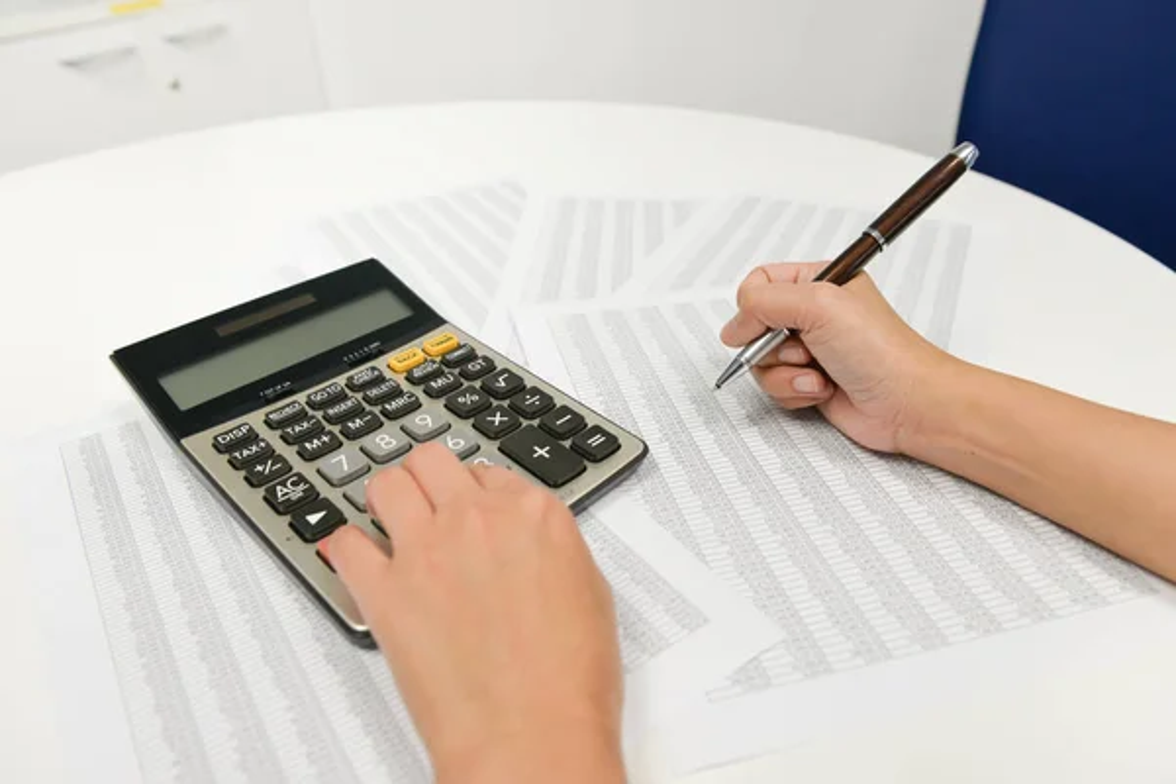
(1) how far away is the pen located at (x=867, y=245) from the large plus key located at (x=543, y=455)
Use inches. Roughly is fine.
Solution: Somewhere around 6in.
(2) Find the distance between the large plus key located at (x=543, y=455) and the camera. Use inches. Roughly is fine.
Solution: 18in from the camera.
(3) The calculator located at (x=355, y=412) — depth? Use inches. Roughly is fine.
Solution: It's about 19in away.
